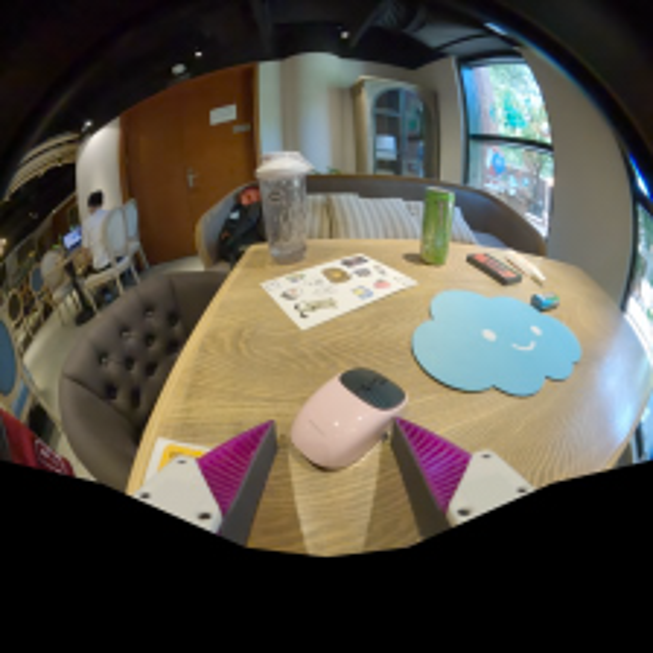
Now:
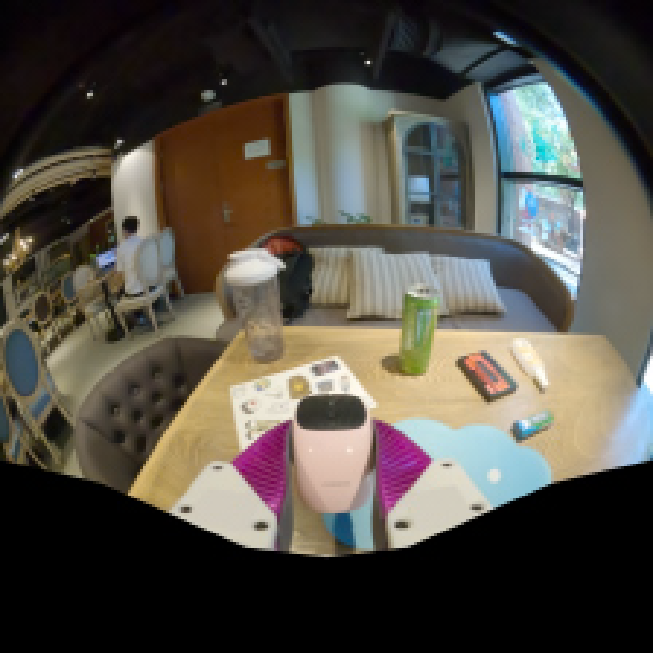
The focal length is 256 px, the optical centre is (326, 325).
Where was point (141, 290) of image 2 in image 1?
[109, 262]
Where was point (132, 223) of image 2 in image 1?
[98, 197]
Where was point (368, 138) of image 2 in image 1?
[336, 101]
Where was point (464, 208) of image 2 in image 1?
[430, 166]
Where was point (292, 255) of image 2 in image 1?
hidden
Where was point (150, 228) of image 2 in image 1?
[114, 202]
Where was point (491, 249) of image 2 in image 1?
[462, 198]
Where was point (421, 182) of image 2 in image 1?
[388, 141]
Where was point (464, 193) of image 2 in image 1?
[430, 153]
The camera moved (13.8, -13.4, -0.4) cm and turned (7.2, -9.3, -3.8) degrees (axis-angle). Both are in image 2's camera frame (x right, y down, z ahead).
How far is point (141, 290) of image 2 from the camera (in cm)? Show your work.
Same point in image 1: (109, 262)
Lens distortion: too large to triangulate
Depth ≈ 204.2 cm
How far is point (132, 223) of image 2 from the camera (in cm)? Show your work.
Same point in image 1: (98, 197)
Lens distortion: too large to triangulate
Depth ≈ 203.8 cm
